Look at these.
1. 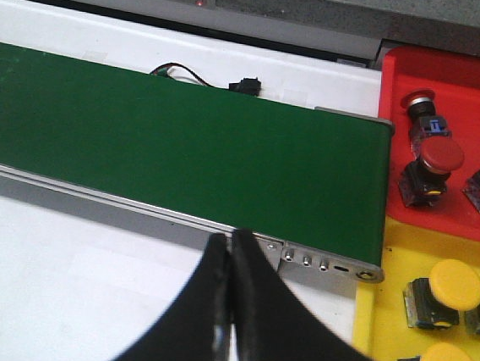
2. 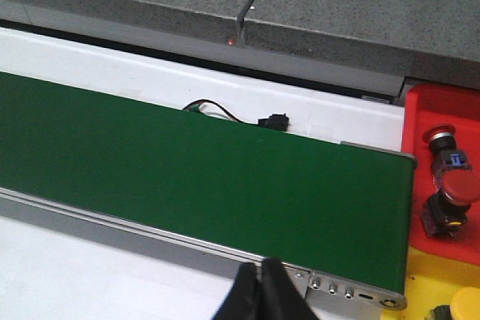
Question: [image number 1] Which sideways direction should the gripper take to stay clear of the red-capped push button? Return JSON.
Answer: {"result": "left"}

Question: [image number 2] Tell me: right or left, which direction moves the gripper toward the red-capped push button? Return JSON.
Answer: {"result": "right"}

